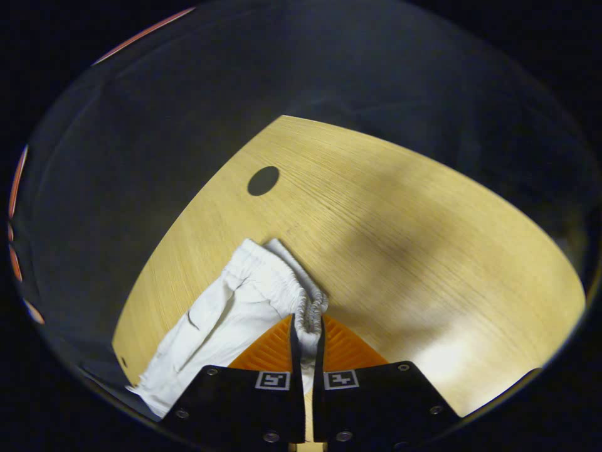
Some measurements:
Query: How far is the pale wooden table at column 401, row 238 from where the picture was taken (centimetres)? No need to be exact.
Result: 17
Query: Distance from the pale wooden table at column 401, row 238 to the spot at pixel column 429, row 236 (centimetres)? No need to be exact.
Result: 3
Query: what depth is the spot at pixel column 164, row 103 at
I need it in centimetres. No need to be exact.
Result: 23
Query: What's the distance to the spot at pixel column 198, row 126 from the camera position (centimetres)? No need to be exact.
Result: 31
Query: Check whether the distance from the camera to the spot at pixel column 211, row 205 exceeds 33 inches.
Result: no
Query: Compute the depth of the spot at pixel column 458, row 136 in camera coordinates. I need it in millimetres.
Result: 367
